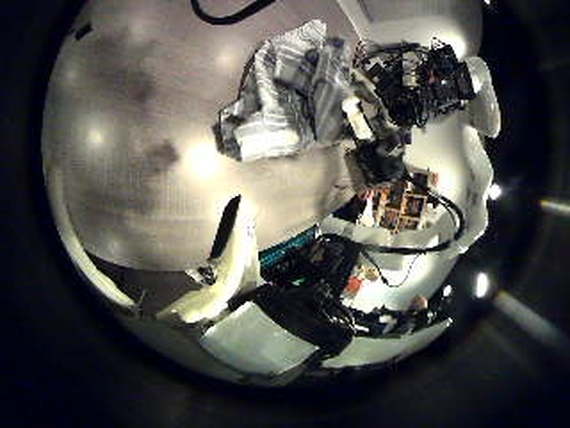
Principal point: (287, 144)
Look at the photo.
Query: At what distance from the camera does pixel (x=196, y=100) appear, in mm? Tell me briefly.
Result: Pixel (x=196, y=100) appears at a camera distance of 153 millimeters.
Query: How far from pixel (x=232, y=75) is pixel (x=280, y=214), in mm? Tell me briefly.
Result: Pixel (x=280, y=214) and pixel (x=232, y=75) are 283 millimeters apart.
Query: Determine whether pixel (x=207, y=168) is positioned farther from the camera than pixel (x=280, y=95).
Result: no
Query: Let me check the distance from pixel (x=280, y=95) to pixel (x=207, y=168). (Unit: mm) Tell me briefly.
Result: From pixel (x=280, y=95) to pixel (x=207, y=168) it is 166 millimeters.
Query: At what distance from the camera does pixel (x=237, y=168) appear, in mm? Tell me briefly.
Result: In camera coordinates, pixel (x=237, y=168) has a depth of 203 millimeters.
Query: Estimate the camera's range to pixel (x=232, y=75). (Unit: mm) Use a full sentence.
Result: In this image, the depth of pixel (x=232, y=75) is roughly 186 millimeters.
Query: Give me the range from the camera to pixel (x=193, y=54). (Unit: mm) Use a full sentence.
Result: Relative to the camera, pixel (x=193, y=54) sits at a depth of 138 millimeters.
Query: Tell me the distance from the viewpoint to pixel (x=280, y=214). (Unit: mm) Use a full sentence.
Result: The estimated depth of pixel (x=280, y=214) from the camera is 274 millimeters.
